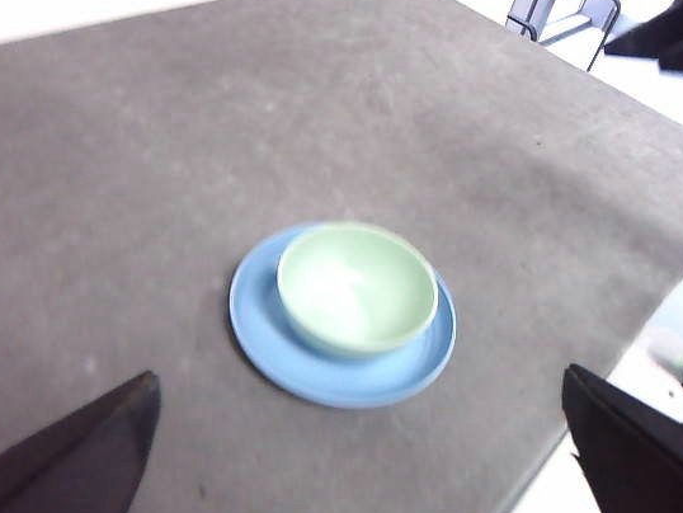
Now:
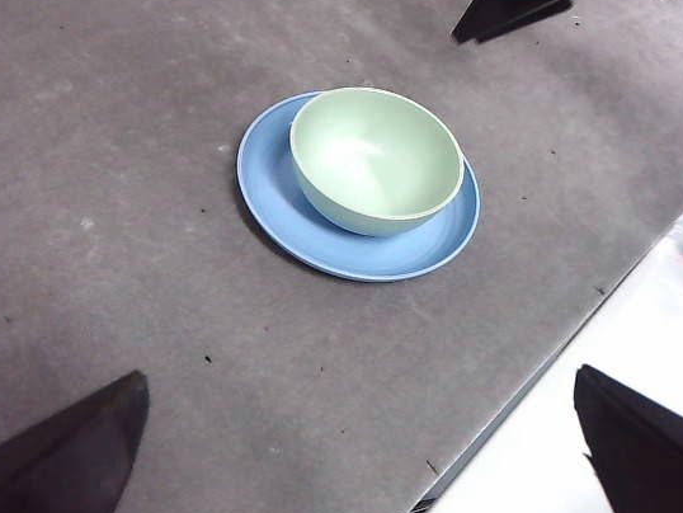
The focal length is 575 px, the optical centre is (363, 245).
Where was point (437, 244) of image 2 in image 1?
[418, 364]
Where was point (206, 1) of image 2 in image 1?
[201, 147]
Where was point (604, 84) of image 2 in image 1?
[567, 198]
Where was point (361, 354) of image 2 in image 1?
[349, 481]
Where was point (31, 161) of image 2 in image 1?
[40, 309]
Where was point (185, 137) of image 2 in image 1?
[182, 275]
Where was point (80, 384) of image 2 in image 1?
out of view
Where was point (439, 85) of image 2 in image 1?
[415, 209]
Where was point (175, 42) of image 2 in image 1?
[174, 187]
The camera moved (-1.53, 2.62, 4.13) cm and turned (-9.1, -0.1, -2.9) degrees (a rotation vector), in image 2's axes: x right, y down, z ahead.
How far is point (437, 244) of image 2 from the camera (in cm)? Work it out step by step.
In image 1: (418, 364)
Lens distortion: small
Without the rotation = (418, 364) rotated by (9.1, 0.1, 2.9) degrees = (414, 274)
Shift in y = 274 − 244 = 30 px
Pixels from centre = 274 − 245 = 29 px
Depth = (focal length × move down − pixels from centre × move ahead) ÷ shift = (575 × 2.62 − 29 × 4.13) ÷ 30 = (1506.5 − 119.77) ÷ 30 = 1386.73 ÷ 30 = 46.2 cm
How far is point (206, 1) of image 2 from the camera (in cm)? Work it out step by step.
In image 1: (201, 147)
Lens distortion: small
Without the rotation = (201, 147) rotated by (9.1, 0.1, 2.9) degrees = (203, 41)
Shift in y = 41 − 1 = 40 px
Pixels from centre = 41 − 245 = -204 px
Depth = (focal length × move down − pixels from centre × move ahead) ÷ shift = (575 × 2.62 − (-204) × 4.13) ÷ 40 = (1506.5 − (-842.52)) ÷ 40 = 2349.02 ÷ 40 = 58.7 cm
